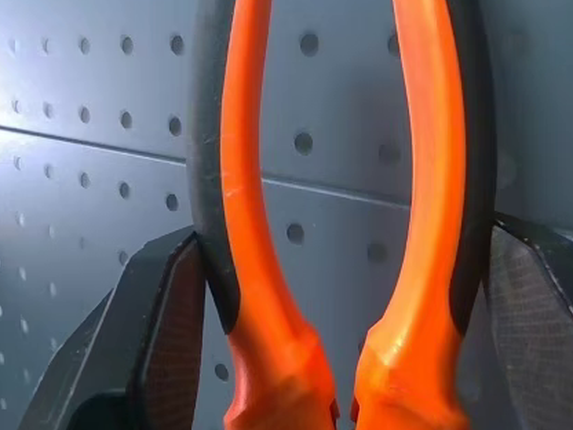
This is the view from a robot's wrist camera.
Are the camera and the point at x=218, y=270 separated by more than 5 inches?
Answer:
no
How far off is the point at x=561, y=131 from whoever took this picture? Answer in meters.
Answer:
0.106 meters
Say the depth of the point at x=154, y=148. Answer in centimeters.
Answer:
17.9 centimeters
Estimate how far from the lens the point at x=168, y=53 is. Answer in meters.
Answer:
0.166 meters
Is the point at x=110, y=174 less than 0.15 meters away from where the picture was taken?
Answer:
no
